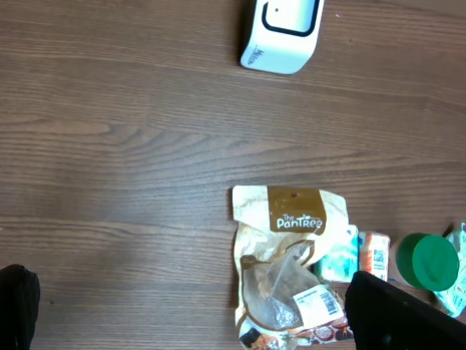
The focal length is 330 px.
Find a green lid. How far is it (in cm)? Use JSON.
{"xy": [426, 254], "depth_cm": 37.9}
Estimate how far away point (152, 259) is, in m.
0.405
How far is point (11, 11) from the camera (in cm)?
42.1
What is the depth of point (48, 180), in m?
0.398
